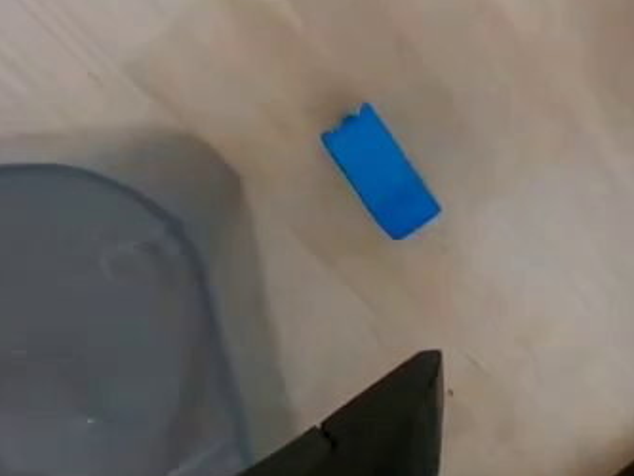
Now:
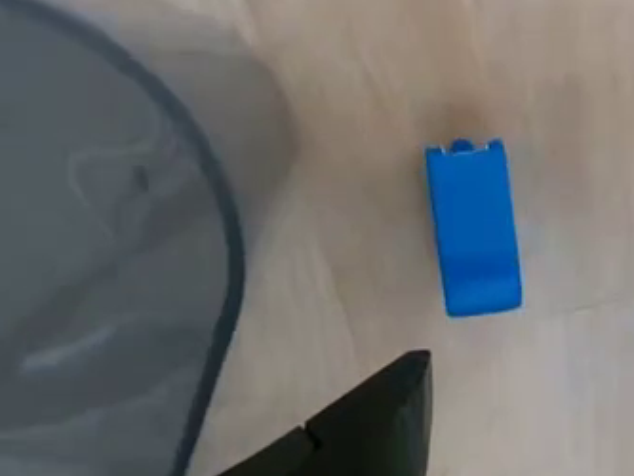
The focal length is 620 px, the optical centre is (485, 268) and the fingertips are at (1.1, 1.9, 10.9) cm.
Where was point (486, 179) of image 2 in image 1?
[372, 136]
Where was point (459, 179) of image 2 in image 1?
[354, 145]
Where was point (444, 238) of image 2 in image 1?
[363, 191]
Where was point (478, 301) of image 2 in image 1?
[409, 222]
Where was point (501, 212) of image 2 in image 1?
[393, 154]
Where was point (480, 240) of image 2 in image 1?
[389, 181]
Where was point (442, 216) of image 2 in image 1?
[355, 176]
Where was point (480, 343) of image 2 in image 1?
[433, 248]
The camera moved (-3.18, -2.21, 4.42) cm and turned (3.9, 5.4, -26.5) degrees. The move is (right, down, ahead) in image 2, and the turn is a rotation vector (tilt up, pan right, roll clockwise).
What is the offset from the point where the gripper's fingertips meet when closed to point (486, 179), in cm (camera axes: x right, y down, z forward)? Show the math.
In image 1: (372, 136)
Lens distortion: small
With the camera's turn undone = (372, 136) rotated by (-3.9, -5.4, 26.5) degrees = (377, 127)
Shift in x = 377 - 486 = -109 px
Pixels from centre = 377 - 485 = -108 px
Depth = (focal length · move right - pixels from centre · move ahead) / shift = (620 · (-3.18) - (-108) · 4.42) / (-109) = (-1971.6 - (-477.36)) / (-109) = -1494.24 / (-109) = 13.7 cm
Right of the camera = (x - centre x) · depth / focal length = (486 - 485) · 13.7 / 620 = 0.0 cm
Down from the camera = (y - centre y) · depth / focal length = (179 - 268) · 13.7 / 620 = -2.0 cm
Offset = (right, down, depth) - fingertips = (0.0, -2.0, 13.7) - (1.1, 1.9, 10.9) = (-1.1, -3.9, 2.8) cm
Between the fingers? no
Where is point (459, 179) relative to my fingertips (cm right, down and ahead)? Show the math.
In image 1: (354, 145)
Lens distortion: small
With the camera's turn undone = (354, 145) rotated by (-3.9, -5.4, 26.5) degrees = (356, 126)
Shift in x = 356 - 459 = -103 px
Pixels from centre = 356 - 485 = -129 px
Depth = (focal length · move right - pixels from centre · move ahead) / shift = (620 · (-3.18) - (-129) · 4.42) / (-103) = (-1971.6 - (-570.18)) / (-103) = -1401.42 / (-103) = 13.6 cm
Right of the camera = (x - centre x) · depth / focal length = (459 - 485) · 13.6 / 620 = -0.6 cm
Down from the camera = (y - centre y) · depth / focal length = (179 - 268) · 13.6 / 620 = -2.0 cm
Offset = (right, down, depth) - fingertips = (-0.6, -2.0, 13.6) - (1.1, 1.9, 10.9) = (-1.7, -3.9, 2.7) cm
Between the fingers? no
